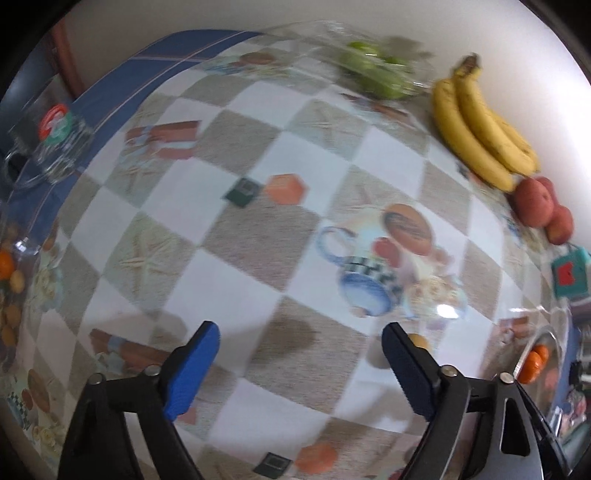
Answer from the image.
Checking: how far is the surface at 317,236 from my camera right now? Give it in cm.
15.6 cm
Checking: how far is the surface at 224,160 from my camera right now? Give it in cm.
16.1 cm
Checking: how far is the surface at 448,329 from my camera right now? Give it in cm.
15.1 cm
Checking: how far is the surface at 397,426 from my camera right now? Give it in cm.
12.6 cm
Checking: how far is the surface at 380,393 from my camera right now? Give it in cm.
13.2 cm
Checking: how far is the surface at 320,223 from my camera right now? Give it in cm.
15.9 cm
